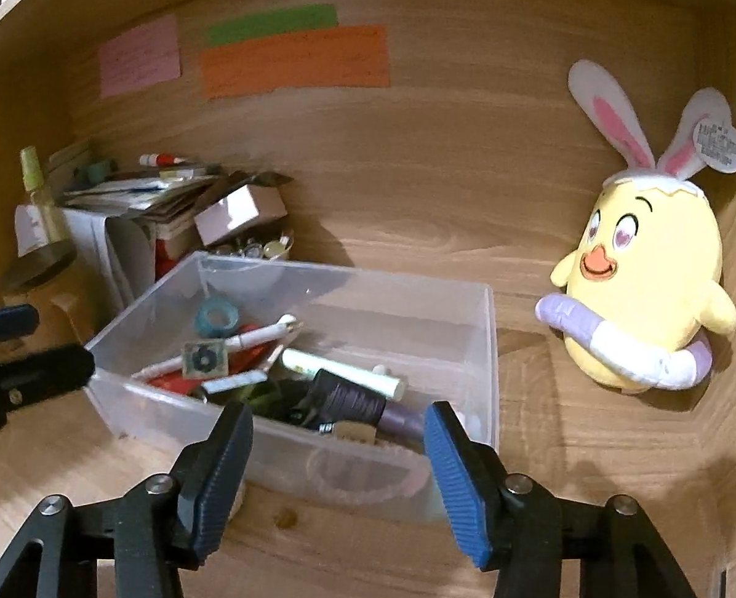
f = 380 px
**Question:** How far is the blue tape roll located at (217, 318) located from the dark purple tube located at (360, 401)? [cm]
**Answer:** 17.3 cm

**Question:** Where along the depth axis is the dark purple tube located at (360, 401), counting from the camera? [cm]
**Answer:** 21.9 cm

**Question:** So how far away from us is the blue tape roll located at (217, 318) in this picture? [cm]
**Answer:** 32.3 cm

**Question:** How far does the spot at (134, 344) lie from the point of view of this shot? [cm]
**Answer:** 24.6 cm

